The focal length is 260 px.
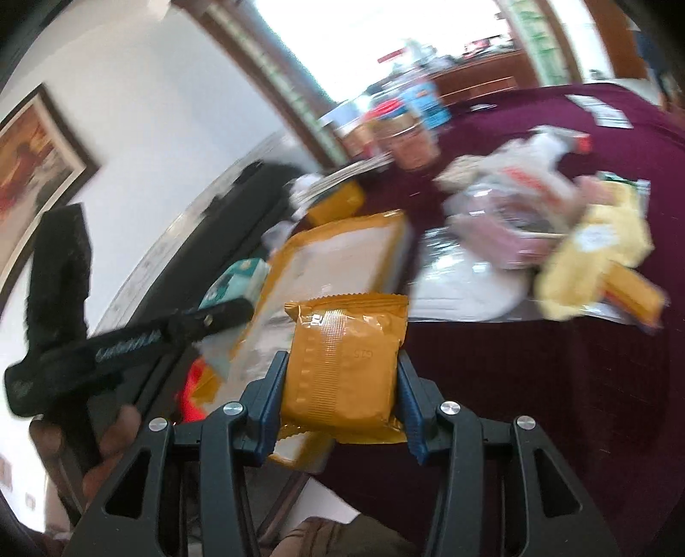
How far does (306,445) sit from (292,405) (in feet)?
0.291

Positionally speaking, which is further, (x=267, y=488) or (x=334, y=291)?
(x=267, y=488)

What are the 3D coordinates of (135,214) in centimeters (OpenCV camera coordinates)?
(-109.2, -38.8, 104.0)

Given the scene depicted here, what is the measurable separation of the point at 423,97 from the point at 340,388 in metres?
0.594

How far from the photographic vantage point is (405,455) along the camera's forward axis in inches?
5.88

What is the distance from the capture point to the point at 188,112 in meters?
1.127

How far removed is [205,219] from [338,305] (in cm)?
143.7

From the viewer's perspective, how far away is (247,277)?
18.2 cm

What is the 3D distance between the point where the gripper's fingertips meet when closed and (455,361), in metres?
0.099

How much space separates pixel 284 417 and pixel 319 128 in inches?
73.55

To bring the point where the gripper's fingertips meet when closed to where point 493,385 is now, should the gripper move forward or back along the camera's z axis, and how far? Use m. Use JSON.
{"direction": "forward", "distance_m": 0.020}

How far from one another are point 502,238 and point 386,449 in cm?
17.6

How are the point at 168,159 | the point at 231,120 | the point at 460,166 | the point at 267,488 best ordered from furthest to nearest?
1. the point at 231,120
2. the point at 168,159
3. the point at 267,488
4. the point at 460,166

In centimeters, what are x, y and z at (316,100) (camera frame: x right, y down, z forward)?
(-15.9, -116.7, 132.7)

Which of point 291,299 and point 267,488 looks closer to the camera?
point 291,299

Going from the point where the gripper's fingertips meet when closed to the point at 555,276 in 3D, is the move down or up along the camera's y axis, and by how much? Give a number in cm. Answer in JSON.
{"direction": "up", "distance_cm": 4.4}

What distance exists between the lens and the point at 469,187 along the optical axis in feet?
0.952

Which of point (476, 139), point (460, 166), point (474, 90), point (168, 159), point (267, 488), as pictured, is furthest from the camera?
point (168, 159)

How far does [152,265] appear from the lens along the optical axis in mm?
1119

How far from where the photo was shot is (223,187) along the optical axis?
140.0 cm

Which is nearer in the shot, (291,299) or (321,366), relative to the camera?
(321,366)

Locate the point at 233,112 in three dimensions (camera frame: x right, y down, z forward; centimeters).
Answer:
(-69.7, -113.3, 132.2)

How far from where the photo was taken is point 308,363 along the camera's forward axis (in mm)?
106

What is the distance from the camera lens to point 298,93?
1.265 meters

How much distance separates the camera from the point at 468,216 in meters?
0.220

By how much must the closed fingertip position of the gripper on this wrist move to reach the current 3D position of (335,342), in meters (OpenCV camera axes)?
(-0.004, -0.013, -0.019)

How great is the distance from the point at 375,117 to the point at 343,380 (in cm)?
45.5
